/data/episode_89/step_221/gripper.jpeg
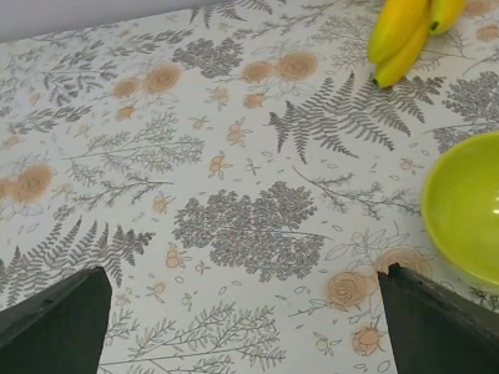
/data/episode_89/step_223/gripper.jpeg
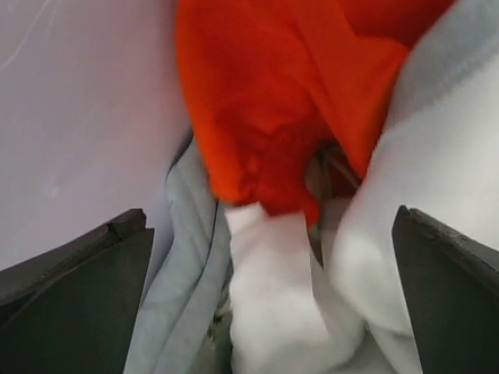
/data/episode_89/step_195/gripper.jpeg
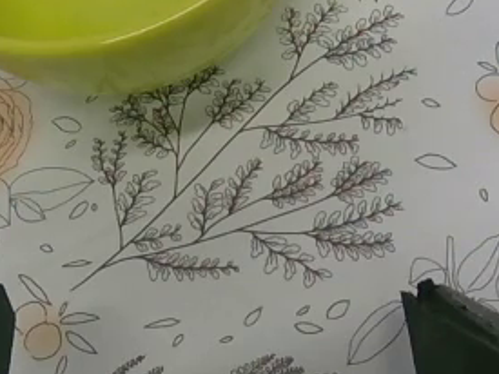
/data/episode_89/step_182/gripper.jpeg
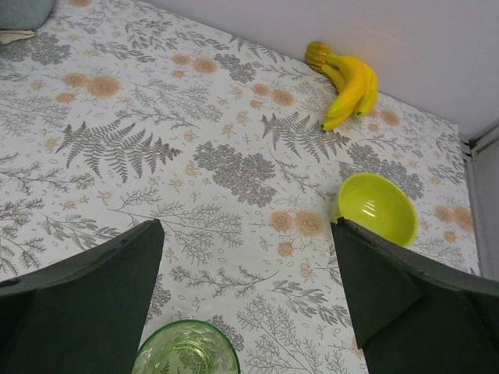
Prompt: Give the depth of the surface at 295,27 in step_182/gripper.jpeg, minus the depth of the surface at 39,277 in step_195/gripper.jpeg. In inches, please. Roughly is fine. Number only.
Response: 14

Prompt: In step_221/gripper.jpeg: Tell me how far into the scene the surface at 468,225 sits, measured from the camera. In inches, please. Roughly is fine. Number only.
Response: 13

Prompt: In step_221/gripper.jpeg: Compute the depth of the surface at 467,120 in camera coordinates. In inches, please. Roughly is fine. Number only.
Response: 16

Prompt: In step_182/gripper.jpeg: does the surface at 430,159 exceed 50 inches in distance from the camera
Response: no

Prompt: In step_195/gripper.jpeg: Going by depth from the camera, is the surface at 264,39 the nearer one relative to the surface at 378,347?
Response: no

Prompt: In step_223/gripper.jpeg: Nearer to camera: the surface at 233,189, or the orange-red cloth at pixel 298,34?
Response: orange-red cloth at pixel 298,34

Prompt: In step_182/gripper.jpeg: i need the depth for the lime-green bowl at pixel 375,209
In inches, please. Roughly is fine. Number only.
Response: 16

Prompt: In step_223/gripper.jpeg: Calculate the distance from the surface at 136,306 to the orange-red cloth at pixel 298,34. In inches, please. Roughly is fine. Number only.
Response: 5

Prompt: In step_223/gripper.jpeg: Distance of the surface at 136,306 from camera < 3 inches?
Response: no

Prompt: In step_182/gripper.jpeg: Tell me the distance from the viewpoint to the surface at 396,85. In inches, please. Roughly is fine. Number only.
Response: 23

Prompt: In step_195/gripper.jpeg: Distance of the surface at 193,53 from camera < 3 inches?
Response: no

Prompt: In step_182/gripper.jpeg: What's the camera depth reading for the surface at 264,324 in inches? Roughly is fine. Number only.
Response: 13

